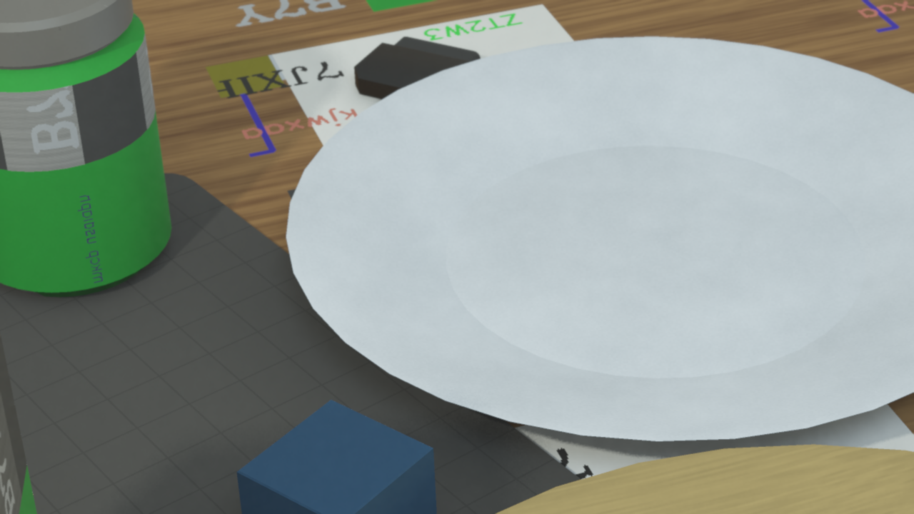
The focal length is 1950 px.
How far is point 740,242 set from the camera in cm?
61.8

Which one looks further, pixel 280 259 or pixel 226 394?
pixel 280 259

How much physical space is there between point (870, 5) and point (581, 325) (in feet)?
0.809

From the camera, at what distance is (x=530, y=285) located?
0.602 meters

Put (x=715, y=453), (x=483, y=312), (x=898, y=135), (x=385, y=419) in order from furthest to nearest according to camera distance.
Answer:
(x=898, y=135) → (x=483, y=312) → (x=385, y=419) → (x=715, y=453)

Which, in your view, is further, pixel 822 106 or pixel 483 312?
pixel 822 106

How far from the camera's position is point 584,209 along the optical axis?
637 mm

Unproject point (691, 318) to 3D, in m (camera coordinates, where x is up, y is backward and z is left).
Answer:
(-0.019, -0.584, -0.070)

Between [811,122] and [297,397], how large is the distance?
0.214 meters

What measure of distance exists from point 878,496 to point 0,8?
281 millimetres

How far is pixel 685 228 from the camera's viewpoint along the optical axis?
626 millimetres

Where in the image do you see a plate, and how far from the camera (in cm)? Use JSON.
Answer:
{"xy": [625, 238], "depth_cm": 62.2}

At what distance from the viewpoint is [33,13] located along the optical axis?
0.558m

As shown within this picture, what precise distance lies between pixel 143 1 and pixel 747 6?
0.241 m

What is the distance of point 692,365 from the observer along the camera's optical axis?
1.855ft

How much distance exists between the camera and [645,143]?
2.199ft

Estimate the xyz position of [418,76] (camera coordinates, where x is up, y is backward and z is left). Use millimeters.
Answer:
(66, -706, 14)

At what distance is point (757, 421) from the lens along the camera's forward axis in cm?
51.9
